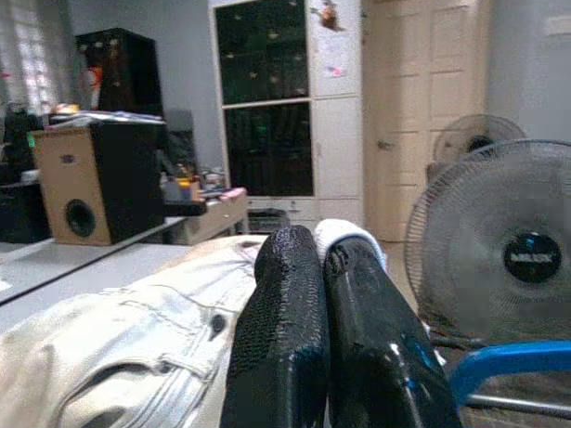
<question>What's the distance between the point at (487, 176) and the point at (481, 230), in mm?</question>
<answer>It's about 116 mm.</answer>
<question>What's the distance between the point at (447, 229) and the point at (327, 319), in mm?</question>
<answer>It's about 803 mm.</answer>
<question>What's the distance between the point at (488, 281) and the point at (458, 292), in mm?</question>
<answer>It's about 64 mm.</answer>
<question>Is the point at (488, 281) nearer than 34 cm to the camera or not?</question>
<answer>no</answer>
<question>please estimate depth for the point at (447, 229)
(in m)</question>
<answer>Roughly 0.796 m from the viewpoint.</answer>
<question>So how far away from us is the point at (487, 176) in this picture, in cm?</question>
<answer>I'd say 79.4 cm.</answer>
